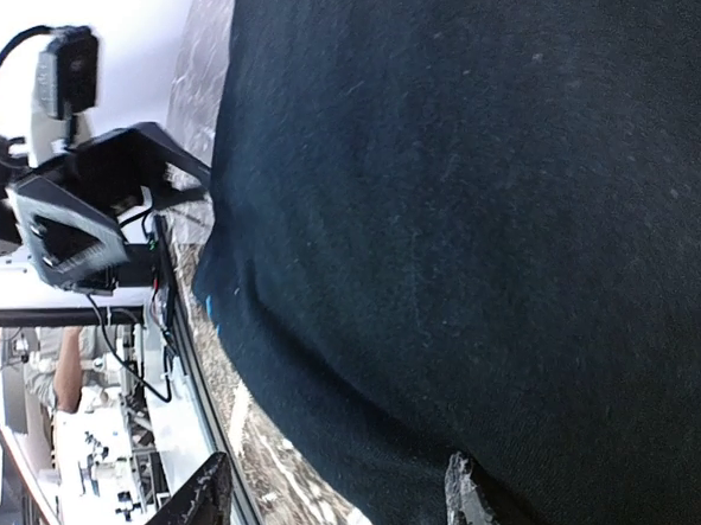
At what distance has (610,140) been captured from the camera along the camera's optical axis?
0.220ft

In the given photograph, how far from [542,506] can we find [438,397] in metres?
0.041

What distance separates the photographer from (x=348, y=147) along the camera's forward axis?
0.440 ft

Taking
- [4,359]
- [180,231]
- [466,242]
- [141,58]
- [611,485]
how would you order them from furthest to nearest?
[4,359] > [141,58] > [180,231] > [466,242] > [611,485]

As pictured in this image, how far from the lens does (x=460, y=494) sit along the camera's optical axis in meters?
0.081

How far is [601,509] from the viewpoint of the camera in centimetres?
6.4

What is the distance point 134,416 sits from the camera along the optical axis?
3.105m

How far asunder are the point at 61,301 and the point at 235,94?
2.304 ft

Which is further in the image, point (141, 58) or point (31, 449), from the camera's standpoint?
point (31, 449)

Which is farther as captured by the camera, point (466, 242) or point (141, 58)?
point (141, 58)

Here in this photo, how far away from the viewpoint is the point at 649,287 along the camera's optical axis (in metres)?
0.062

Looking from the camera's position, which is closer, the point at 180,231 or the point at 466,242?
the point at 466,242

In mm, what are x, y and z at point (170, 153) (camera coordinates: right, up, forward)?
(-116, 71, 239)

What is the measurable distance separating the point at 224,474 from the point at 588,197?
102 millimetres

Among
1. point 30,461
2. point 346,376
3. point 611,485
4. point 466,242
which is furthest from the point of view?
point 30,461

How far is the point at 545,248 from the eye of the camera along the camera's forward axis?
80 millimetres

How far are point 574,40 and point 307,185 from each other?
10.8cm

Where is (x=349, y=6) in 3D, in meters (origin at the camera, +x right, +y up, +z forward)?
(0.000, 0.092, 0.127)

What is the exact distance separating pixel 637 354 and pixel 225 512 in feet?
0.318

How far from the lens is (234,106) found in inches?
8.15

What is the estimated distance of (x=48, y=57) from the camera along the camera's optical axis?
0.162 metres

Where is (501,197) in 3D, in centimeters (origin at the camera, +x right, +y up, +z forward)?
(3.5, 1.5, 8.9)

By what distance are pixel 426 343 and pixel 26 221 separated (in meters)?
0.214
